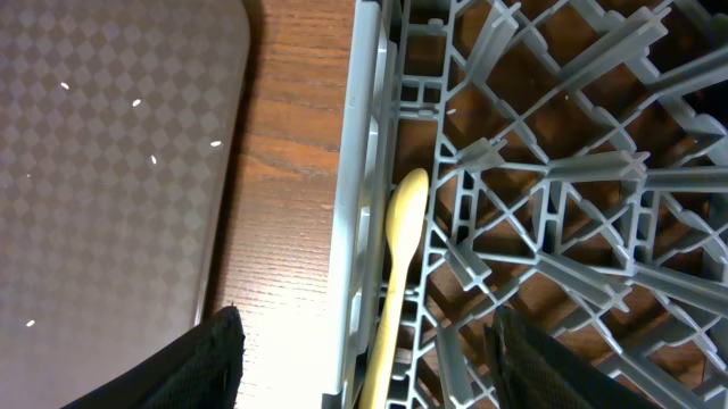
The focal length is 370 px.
the pale yellow spoon forward distance from tips along the tool axis ... 12cm
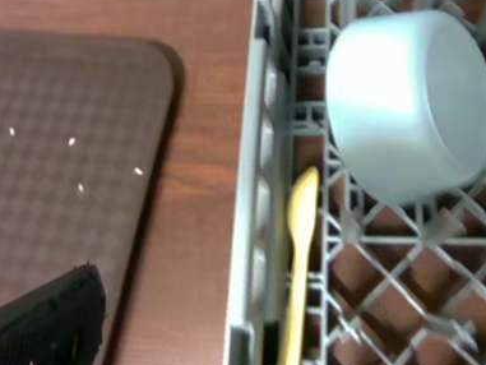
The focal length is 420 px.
the pale yellow spoon forward distance from tips along the tool axis ... 17cm
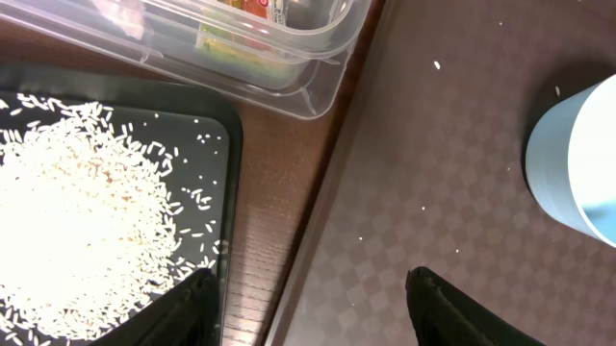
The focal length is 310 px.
the light blue cup forward distance from tips along the tool axis ... 11cm
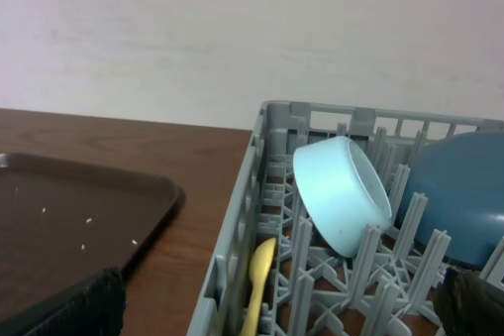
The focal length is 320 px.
the light blue cup seen at (343, 192) forward distance from tips along the tool axis ... 16cm
